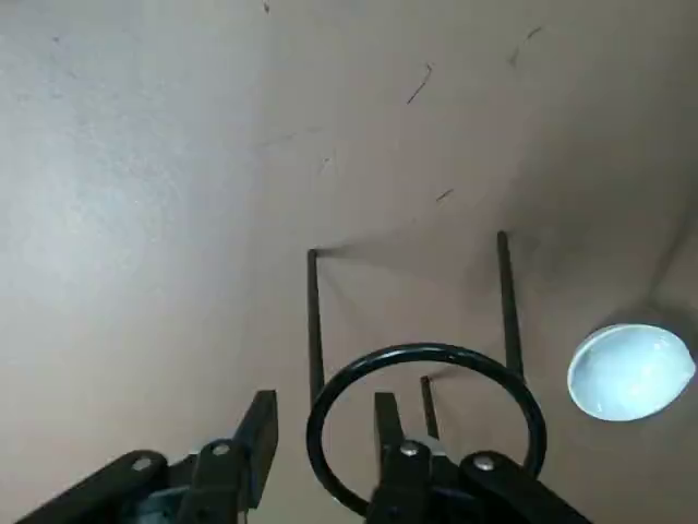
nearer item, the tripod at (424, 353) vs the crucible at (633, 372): tripod
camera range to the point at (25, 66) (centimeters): 22.9
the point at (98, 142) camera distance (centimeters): 24.0
